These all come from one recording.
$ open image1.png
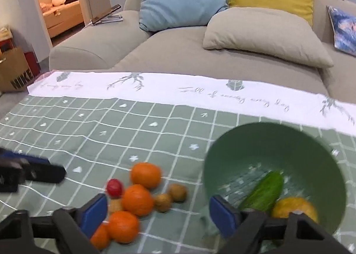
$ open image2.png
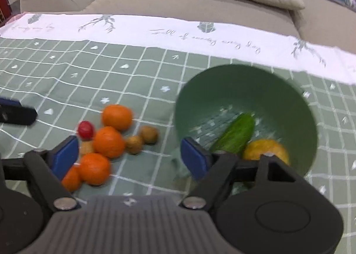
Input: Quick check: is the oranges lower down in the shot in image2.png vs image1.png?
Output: no
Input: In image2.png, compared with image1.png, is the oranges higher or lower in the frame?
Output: higher
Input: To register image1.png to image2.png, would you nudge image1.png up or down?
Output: up
